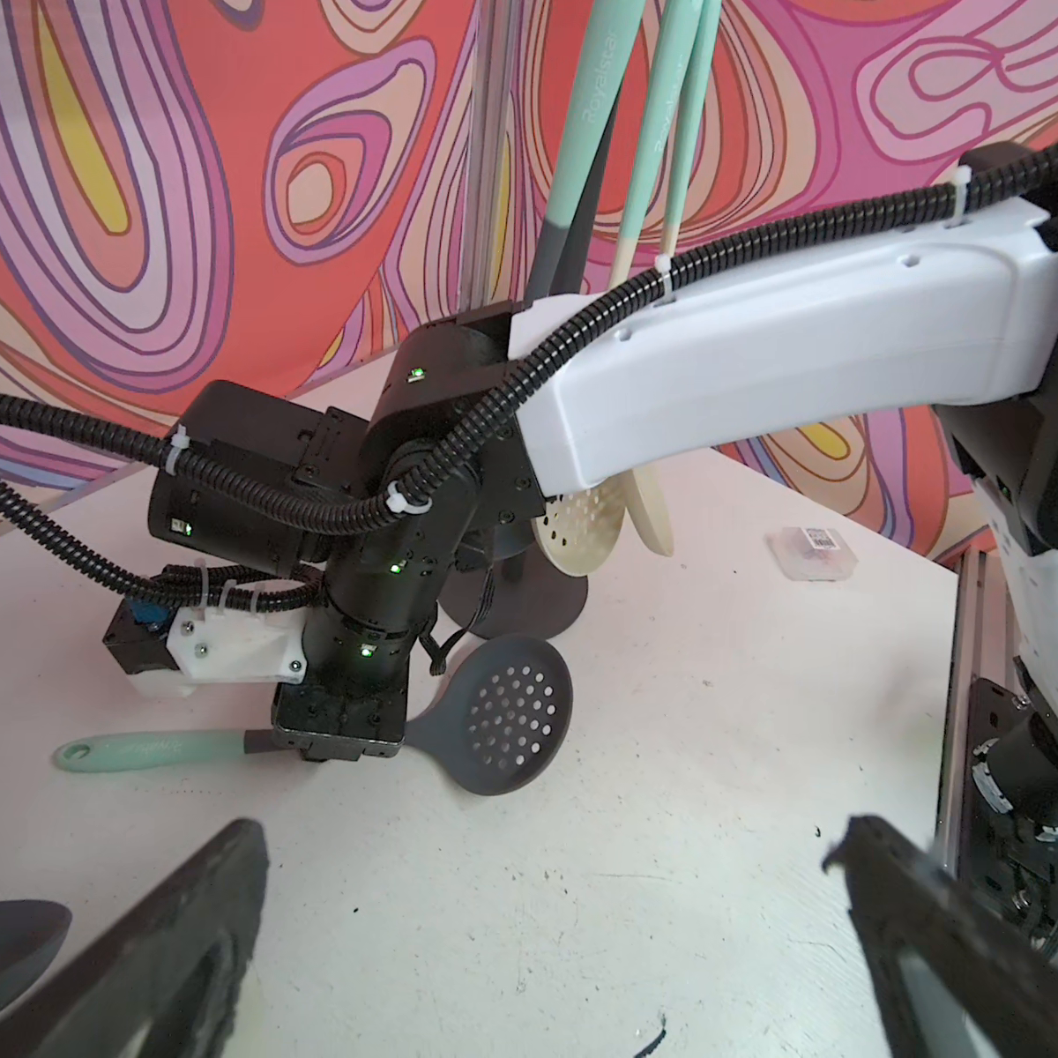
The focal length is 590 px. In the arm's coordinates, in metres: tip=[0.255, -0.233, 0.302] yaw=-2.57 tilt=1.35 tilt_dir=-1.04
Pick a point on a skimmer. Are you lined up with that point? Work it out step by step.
Skimmer: pixel (514, 719)
Where the gripper would land if lowered straight down: below the picture
Error right in the picture ≈ 0.019 m
Error up in the picture ≈ 0.187 m
Picture right, in the arm's axes = (cos(yaw), sin(yaw)) = (cos(-2.57), sin(-2.57)) = (-0.841, -0.541)
Picture up, in the arm's axes = (-sin(yaw), cos(yaw)) = (0.541, -0.841)
Move = error right × picture right + error up × picture up = 0.019 × (-0.841, -0.541) + 0.187 × (0.541, -0.841) = (0.085, -0.168) m
New position = tip + move = (0.255, -0.233) + (0.085, -0.168) = (0.340, -0.401) m
Distance to move = √(0.085² + (-0.168)²) = 0.188 m
Lined up (within 0.02 m)? 0.188 ≥ 0.02, so no
